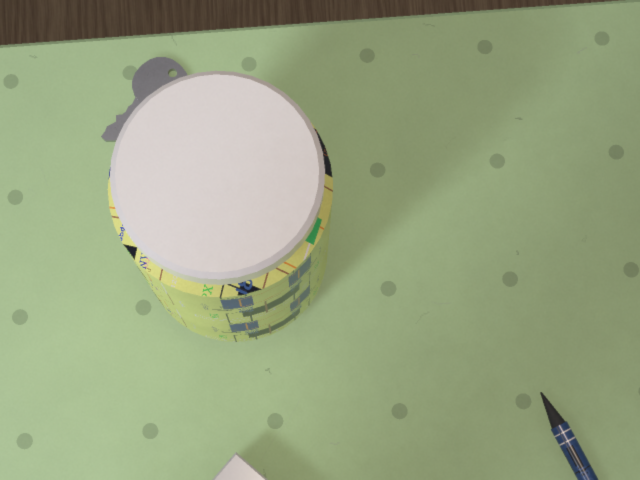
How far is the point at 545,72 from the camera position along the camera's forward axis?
2.063 ft

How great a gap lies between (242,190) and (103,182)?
16.4 cm

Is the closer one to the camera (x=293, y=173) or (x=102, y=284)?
(x=293, y=173)

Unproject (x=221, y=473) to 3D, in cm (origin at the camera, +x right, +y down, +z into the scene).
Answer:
(-4.0, 9.4, 56.9)

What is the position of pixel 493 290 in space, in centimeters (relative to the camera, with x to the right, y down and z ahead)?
(7.5, 2.2, 60.9)

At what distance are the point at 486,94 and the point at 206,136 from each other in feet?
0.64

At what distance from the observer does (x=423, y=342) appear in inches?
23.78

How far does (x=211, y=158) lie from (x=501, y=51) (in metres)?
0.21

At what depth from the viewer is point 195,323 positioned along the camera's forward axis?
562 millimetres

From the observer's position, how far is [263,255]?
1.521 ft

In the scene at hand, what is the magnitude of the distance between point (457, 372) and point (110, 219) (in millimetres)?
164

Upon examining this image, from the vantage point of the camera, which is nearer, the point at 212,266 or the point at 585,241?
the point at 212,266

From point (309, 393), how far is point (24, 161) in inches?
6.34

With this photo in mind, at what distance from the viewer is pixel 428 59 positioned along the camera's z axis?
2.065 feet

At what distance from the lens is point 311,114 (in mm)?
624

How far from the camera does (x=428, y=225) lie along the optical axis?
61.4 centimetres

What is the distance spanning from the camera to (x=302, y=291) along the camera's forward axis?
54.5 cm

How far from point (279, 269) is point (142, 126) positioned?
67mm

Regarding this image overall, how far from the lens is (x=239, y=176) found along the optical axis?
0.47m

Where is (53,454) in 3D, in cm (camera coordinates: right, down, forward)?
(-11.2, 9.0, 59.3)
